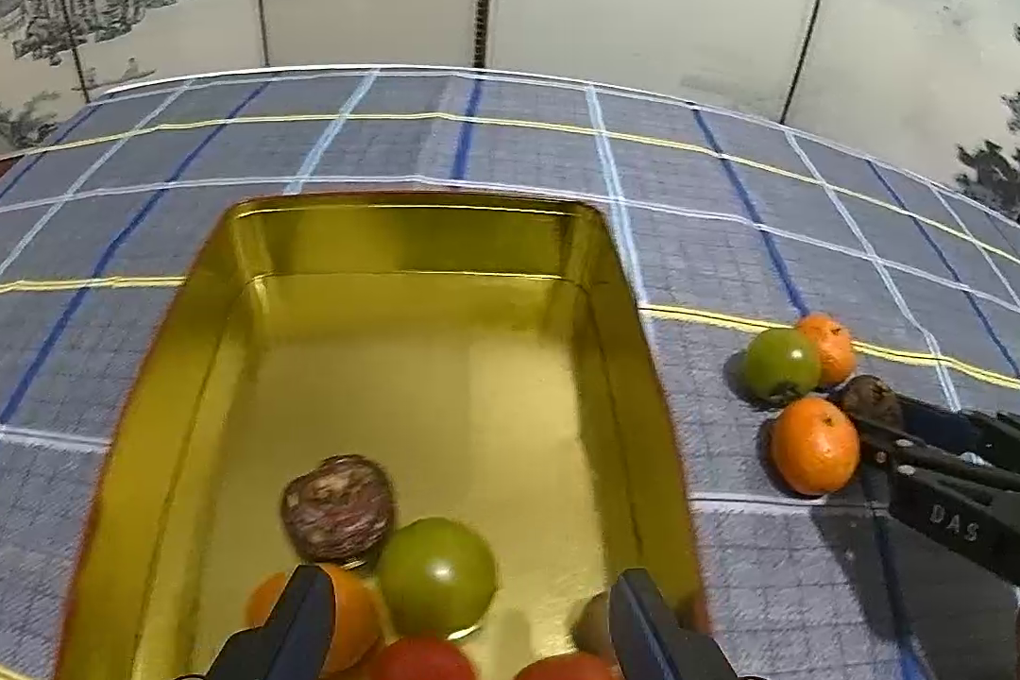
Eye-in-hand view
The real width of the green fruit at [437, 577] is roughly 3 centimeters.
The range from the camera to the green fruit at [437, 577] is 16 centimeters.
